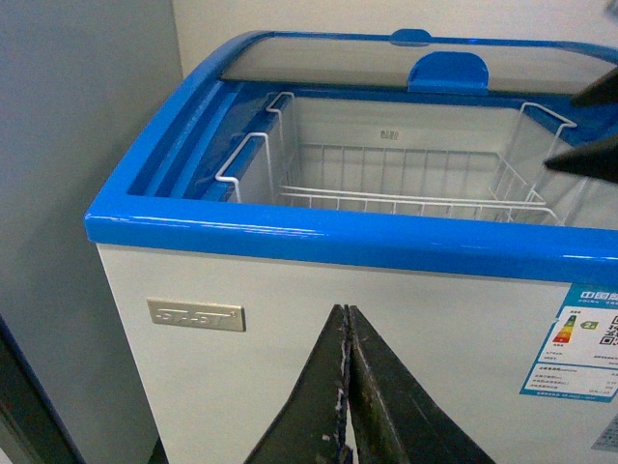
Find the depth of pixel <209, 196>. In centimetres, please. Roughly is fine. Estimated at 33 centimetres.
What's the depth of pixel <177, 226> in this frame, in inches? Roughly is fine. 9 inches, roughly.
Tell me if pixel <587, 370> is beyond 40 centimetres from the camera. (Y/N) N
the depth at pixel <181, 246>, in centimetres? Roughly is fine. It's about 25 centimetres away.
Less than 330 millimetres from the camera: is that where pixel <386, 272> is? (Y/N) Y
